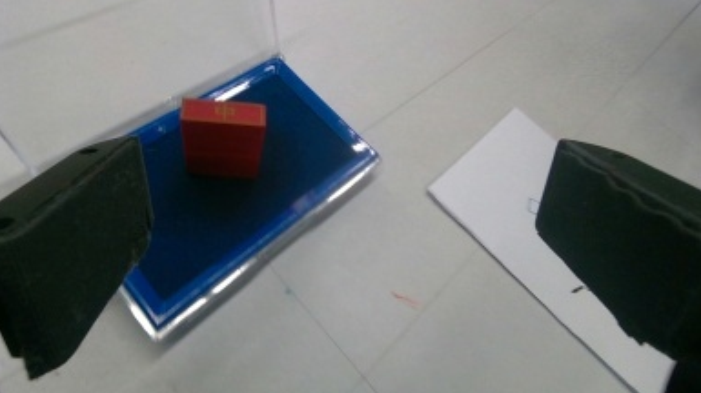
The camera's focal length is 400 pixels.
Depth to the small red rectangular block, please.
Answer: 159 millimetres
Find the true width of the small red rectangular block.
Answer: 33 millimetres
